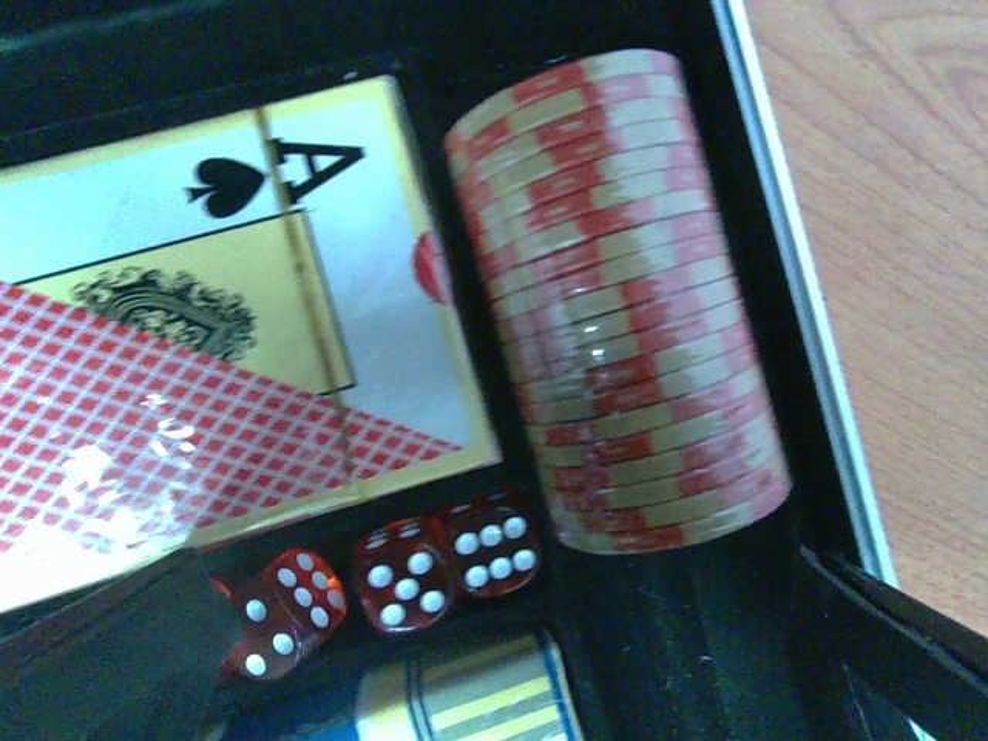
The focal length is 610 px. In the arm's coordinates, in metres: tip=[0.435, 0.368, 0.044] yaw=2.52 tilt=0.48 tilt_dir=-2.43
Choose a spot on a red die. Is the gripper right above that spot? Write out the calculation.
Red die: at (403, 575)
Spot straight below the gripper: (496, 568)
Gap right in the picture ≈ -0.015 m
Gap up in the picture ≈ -0.001 m
Picture right, in the arm's axes = (cos(yaw), sin(yaw)) = (cos(2.52), sin(2.52)) = (-0.813, 0.582)
Picture up, in the arm's axes = (-sin(yaw), cos(yaw)) = (-0.582, -0.813)
Move = gap right × picture right + gap up × picture up = -0.015 × (-0.813, 0.582) + (-0.001) × (-0.582, -0.813) = (0.013, -0.008) m
Goal = tip + move = (0.435, 0.368) + (0.013, -0.008) = (0.448, 0.360) m
Distance to move = √(0.013² + (-0.008)²) = 0.015 m
Lined up (within 0.02 m)? 0.015 < 0.02, so yes
